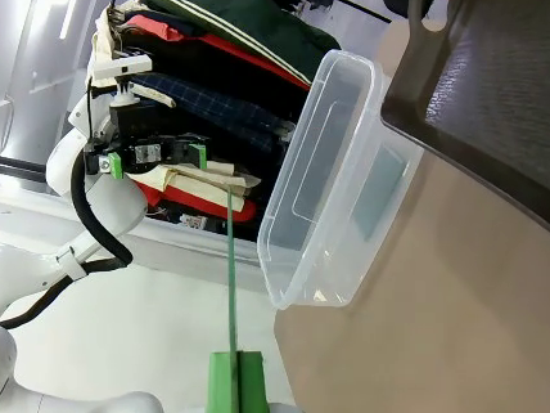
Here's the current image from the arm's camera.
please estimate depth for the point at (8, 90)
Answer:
Somewhere near 3.422 m.
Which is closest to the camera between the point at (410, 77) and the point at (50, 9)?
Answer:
The point at (410, 77) is closer.
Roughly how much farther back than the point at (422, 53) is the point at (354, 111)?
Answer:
The point at (354, 111) is 0.279 m farther back.
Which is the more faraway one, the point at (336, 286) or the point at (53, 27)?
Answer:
The point at (53, 27) lies farther out.
